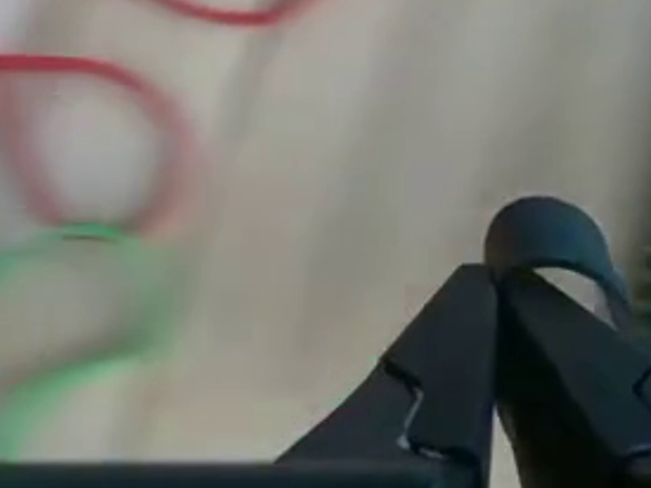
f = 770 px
Query: I want to know how far point (29,332) is from the camera. In millimeters, please.
Result: approximately 161 mm
Query: I want to know how far point (216,249) is from the camera. In millimeters, please.
Result: approximately 167 mm
Query: I want to know how far point (259,257) is from the camera. In millimeters, please.
Result: approximately 169 mm
Query: I want to know how far point (517,176) is from the camera. In millimeters, please.
Result: approximately 181 mm
Query: I want to know how far point (209,55) is from the camera. In millimeters, please.
Result: approximately 165 mm
Query: I want to know how far point (133,384) is from the camera. In millimeters, please.
Result: approximately 165 mm
Query: Let me know the depth of point (214,339). In millimeters, please.
Result: approximately 168 mm
